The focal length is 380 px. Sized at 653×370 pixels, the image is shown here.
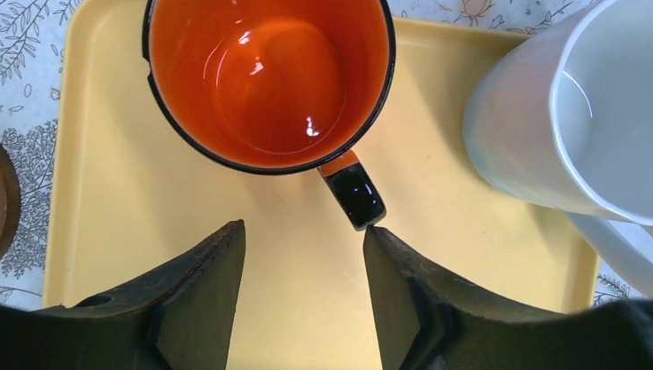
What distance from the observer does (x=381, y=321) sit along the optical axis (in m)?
0.119

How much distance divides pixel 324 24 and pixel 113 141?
13.4 cm

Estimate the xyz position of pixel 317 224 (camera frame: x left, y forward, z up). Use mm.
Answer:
(5, 221, -23)

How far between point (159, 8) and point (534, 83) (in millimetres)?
138

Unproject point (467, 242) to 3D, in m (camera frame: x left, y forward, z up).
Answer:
(-0.082, 0.226, -0.034)

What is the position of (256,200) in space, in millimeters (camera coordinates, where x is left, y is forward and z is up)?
(40, 217, -9)

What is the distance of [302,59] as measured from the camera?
0.186m

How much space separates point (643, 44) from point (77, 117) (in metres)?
0.278

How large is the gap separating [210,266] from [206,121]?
7.9 centimetres

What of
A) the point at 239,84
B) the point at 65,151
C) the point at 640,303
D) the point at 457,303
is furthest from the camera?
the point at 65,151

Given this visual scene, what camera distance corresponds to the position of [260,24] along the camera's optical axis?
0.175 m

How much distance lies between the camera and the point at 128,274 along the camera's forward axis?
213 millimetres

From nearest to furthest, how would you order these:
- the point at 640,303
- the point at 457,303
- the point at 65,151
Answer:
1. the point at 640,303
2. the point at 457,303
3. the point at 65,151

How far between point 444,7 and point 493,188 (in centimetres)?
10.8

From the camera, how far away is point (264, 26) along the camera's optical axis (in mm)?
176

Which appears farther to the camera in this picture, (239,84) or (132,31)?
(132,31)

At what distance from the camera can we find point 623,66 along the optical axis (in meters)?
0.186

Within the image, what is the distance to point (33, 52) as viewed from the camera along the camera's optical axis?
20.8 cm

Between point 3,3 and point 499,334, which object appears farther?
point 3,3

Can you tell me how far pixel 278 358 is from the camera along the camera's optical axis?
0.222 metres

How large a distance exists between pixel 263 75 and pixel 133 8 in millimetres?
92

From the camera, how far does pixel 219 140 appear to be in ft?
0.498

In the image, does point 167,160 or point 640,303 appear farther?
point 167,160
